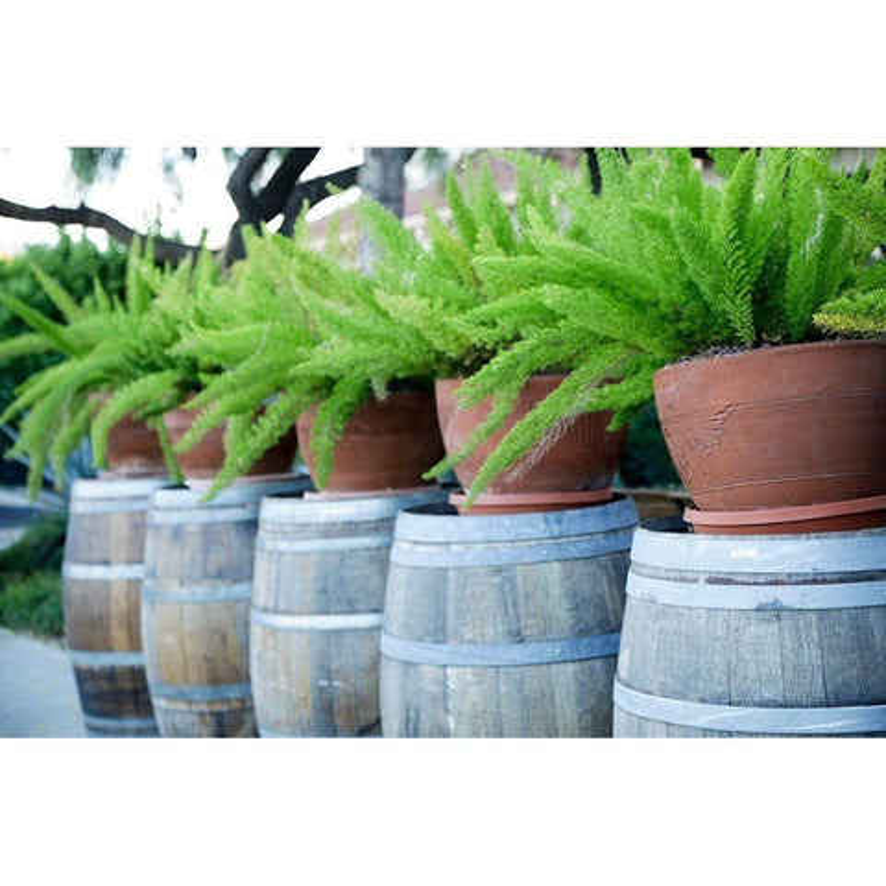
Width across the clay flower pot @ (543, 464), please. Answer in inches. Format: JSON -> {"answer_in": 16.9}
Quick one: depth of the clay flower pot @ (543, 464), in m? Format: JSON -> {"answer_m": 4.092}
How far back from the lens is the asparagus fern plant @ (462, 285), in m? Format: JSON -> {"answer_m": 4.182}
